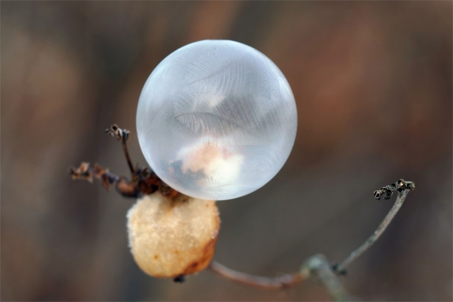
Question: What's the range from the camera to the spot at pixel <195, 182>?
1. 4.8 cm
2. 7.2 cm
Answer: 1

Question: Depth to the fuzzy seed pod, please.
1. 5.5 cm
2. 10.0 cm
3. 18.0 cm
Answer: 1

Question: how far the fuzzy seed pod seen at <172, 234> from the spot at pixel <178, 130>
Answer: 1.7 cm

